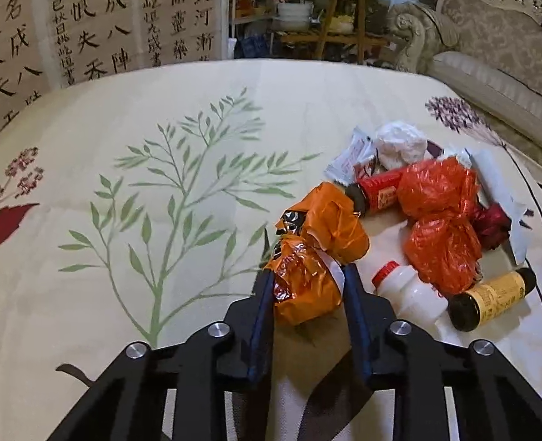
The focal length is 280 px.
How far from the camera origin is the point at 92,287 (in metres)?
0.14

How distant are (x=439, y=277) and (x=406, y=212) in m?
0.04

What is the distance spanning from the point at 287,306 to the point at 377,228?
0.09 m

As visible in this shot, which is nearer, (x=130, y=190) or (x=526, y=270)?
(x=526, y=270)

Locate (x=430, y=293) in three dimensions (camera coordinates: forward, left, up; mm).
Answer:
(116, -76, -36)

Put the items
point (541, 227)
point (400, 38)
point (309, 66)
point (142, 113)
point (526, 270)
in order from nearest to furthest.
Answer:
point (526, 270) < point (541, 227) < point (142, 113) < point (309, 66) < point (400, 38)

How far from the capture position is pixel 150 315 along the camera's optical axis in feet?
0.44

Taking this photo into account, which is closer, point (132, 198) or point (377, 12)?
point (132, 198)

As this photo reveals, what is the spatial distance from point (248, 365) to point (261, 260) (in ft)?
0.29

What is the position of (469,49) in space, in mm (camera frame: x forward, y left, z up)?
(1315, -1356, 1212)

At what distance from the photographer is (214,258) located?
15.8cm

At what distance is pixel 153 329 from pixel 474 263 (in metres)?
0.18

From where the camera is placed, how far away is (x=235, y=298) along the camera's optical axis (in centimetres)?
14.3

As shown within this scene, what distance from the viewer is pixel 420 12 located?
105.1 centimetres

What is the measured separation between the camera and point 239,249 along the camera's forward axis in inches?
6.40

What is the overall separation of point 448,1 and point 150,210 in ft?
7.83

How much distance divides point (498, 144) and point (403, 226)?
22.4 cm

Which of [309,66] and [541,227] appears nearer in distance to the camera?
[541,227]

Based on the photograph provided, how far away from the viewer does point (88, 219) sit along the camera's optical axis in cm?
17.5

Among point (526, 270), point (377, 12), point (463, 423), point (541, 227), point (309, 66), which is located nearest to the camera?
point (463, 423)

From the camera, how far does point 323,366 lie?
0.12 metres

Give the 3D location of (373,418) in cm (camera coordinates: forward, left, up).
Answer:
(10.0, -4.4, -9.4)

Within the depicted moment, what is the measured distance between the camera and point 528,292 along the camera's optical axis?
0.387 feet
